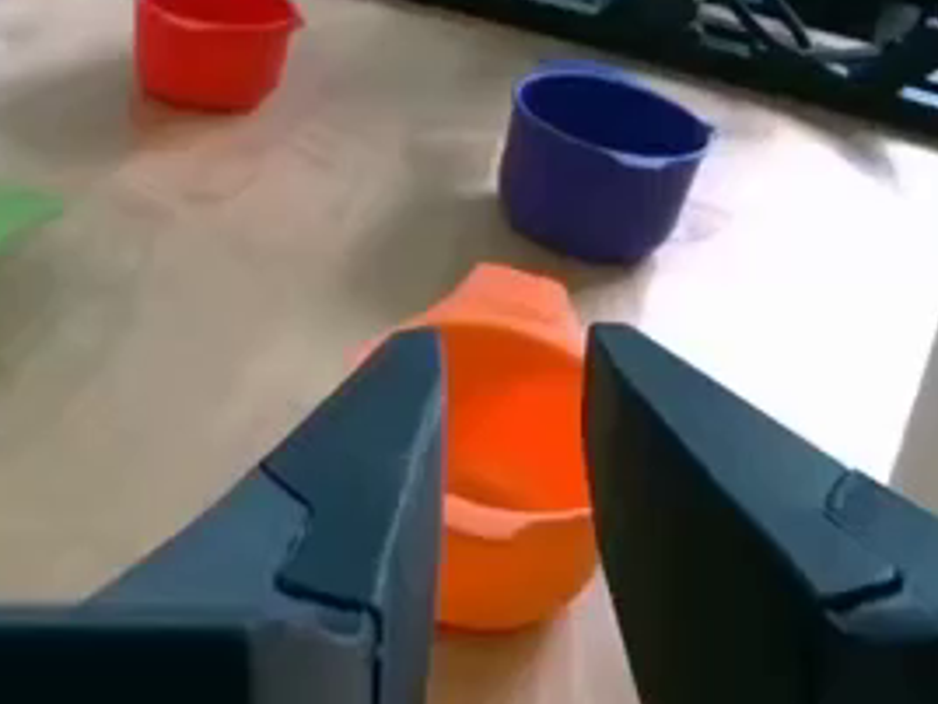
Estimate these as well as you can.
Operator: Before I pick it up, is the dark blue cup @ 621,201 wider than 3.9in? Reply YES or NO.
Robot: NO
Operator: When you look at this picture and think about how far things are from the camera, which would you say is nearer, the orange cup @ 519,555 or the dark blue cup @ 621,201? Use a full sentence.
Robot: In this photo, of the orange cup @ 519,555 and the dark blue cup @ 621,201, the one closer to the camera is the orange cup.
